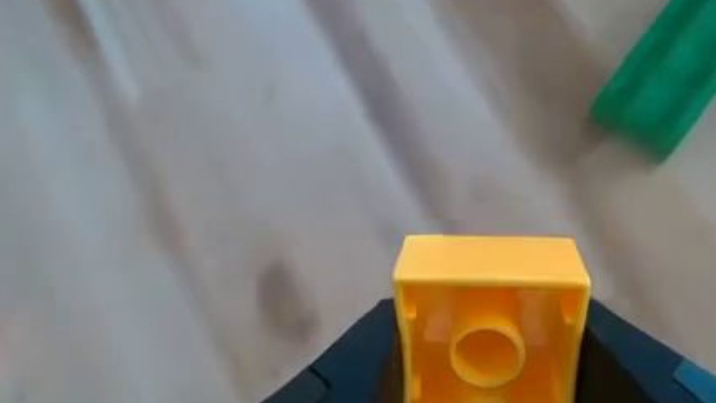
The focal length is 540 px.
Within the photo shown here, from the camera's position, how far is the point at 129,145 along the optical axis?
24.2 centimetres

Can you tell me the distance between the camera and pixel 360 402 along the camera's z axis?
2.57 inches

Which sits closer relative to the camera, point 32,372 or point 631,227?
point 631,227

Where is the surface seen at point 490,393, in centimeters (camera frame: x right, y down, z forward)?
(2.3, 3.4, 9.1)

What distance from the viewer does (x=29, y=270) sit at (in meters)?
0.241

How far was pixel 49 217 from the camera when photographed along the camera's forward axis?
0.245 metres

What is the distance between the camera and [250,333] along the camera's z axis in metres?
0.210

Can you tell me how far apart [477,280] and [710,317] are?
5.26 inches

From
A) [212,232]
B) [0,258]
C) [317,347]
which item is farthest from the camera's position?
[0,258]

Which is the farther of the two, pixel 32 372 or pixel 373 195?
pixel 32 372

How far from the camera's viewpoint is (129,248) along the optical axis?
0.231 metres

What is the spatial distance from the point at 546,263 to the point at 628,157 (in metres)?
0.120

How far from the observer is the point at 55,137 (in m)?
0.253

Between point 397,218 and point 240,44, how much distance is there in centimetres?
10.3

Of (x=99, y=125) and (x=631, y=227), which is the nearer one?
(x=631, y=227)

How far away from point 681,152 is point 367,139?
0.117 m

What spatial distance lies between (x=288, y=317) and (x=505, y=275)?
134 millimetres

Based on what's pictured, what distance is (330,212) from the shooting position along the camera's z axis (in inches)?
8.34

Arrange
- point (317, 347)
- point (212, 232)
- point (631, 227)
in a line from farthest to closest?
point (212, 232) → point (317, 347) → point (631, 227)

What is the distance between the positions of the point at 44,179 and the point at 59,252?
0.112ft

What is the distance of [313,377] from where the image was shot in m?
0.072

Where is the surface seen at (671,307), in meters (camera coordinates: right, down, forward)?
(0.109, 0.037, 0.174)

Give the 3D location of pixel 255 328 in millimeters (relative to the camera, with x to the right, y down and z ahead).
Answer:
(-38, 49, 210)
